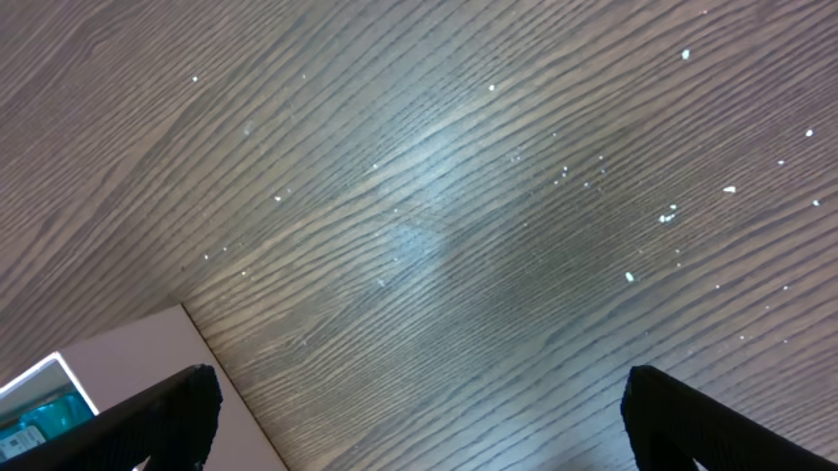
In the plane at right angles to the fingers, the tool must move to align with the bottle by 284 millimetres to the left and 197 millimetres down.
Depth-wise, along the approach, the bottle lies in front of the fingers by 166 millimetres.
